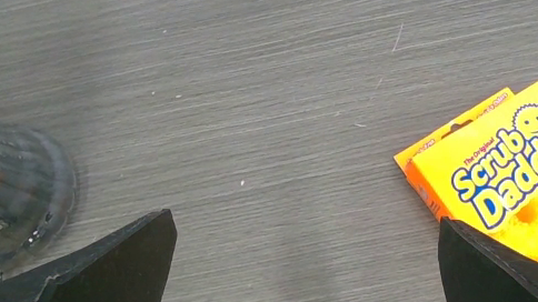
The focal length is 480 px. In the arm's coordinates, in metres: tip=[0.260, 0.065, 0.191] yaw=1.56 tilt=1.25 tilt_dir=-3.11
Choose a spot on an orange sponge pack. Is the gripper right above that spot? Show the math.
Orange sponge pack: pixel (514, 172)
Going straight down, the gripper lands at: (341, 295)
Gap right in the picture ≈ 0.108 m
Gap up in the picture ≈ 0.067 m
Picture right, in the arm's axes = (cos(yaw), sin(yaw)) = (cos(1.56), sin(1.56)) = (0.011, 1.000)
Picture up, in the arm's axes = (-sin(yaw), cos(yaw)) = (-1.000, 0.011)
Move = gap right * picture right + gap up * picture up = 0.108 * (0.011, 1.000) + 0.067 * (-1.000, 0.011) = (-0.066, 0.109) m
New position = tip + move = (0.260, 0.065) + (-0.066, 0.109) = (0.194, 0.174) m
Distance to move = sqrt((-0.066)^2 + 0.109^2) = 0.127 m
Lined up (within 0.02 m)? 0.127 >= 0.02, so no
